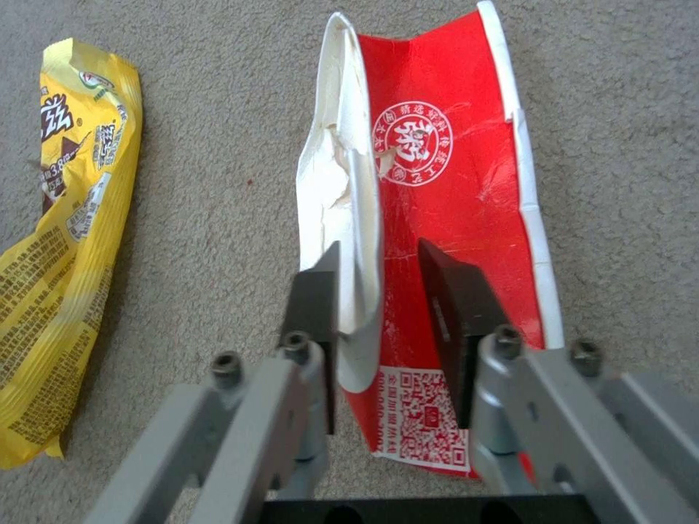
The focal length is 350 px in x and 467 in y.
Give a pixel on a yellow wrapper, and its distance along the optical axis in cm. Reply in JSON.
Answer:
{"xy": [59, 247], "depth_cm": 17.8}

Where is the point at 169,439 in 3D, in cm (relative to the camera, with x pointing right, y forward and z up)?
(-3.2, 6.3, -2.3)

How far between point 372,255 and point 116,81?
216 mm

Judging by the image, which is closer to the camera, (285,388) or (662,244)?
(285,388)

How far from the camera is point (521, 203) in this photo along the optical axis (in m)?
0.141

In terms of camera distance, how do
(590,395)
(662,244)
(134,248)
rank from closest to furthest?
(590,395), (662,244), (134,248)

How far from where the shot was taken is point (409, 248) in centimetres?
15.1

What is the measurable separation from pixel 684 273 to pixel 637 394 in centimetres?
10.7

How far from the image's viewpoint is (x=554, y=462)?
64 millimetres

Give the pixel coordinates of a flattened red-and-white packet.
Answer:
[432, 236]

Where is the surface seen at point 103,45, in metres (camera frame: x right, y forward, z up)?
(-0.191, 0.270, 0.125)

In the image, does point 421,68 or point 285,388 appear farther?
point 421,68

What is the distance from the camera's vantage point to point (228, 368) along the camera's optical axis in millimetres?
77

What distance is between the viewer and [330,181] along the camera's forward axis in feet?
0.476

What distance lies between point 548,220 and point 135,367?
8.10 inches

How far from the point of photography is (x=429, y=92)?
173 mm

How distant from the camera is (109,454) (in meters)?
0.170

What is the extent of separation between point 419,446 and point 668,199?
0.426 ft

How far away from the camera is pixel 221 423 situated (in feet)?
0.243
